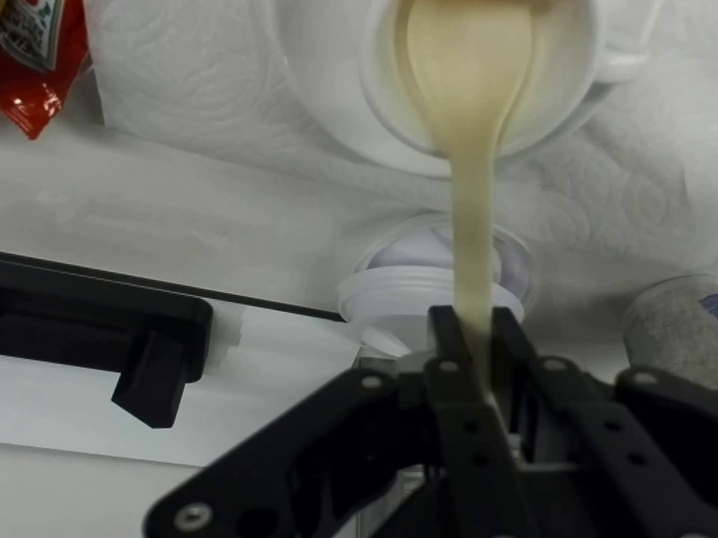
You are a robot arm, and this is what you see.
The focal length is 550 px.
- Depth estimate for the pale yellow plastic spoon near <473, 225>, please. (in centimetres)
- 15.9 cm.
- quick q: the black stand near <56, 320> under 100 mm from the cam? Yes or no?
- No.
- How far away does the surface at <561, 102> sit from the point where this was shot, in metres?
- 0.146 m.
